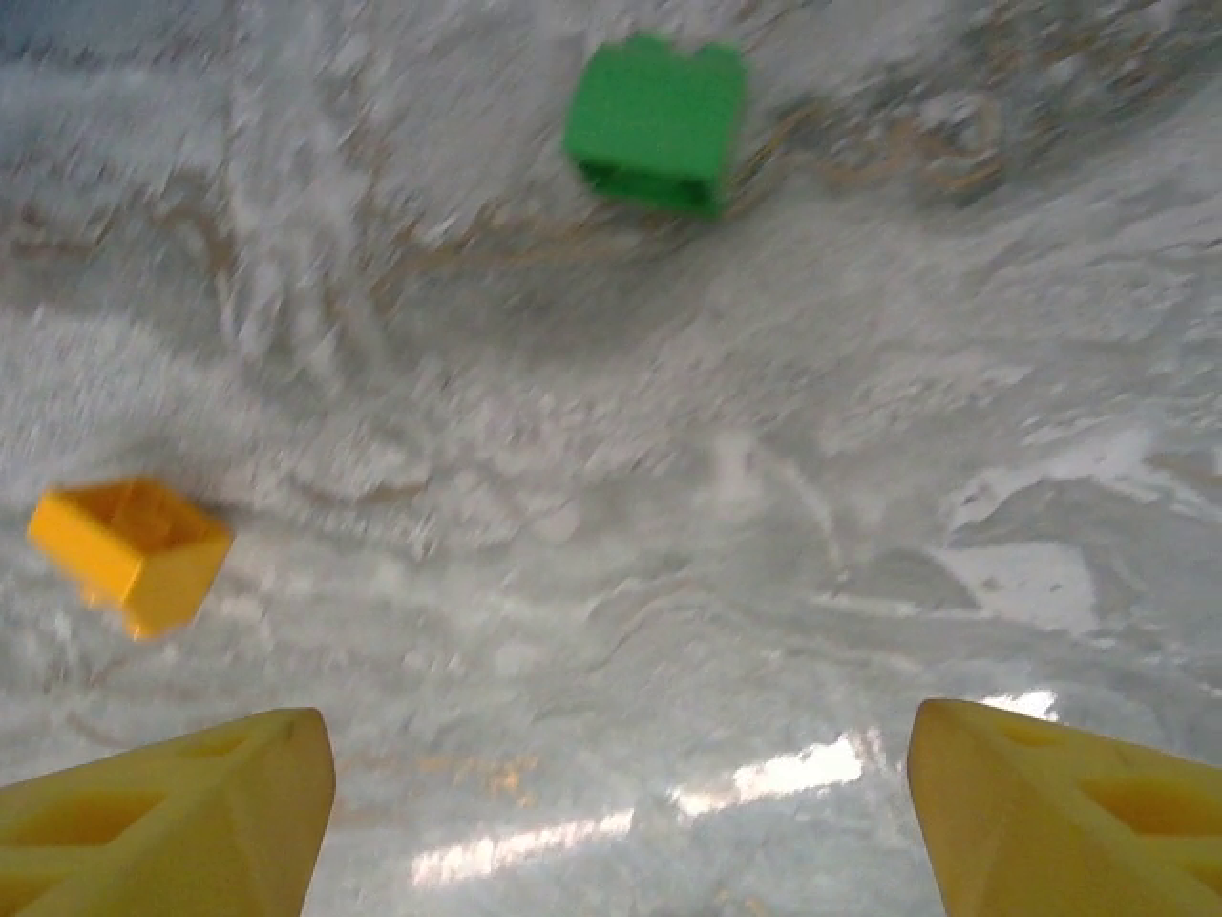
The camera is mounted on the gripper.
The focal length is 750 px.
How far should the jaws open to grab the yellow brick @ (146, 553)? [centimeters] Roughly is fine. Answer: approximately 5 cm
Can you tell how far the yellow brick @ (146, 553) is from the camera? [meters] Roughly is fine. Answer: approximately 0.17 m
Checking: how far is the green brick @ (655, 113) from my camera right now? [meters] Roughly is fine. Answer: approximately 0.14 m
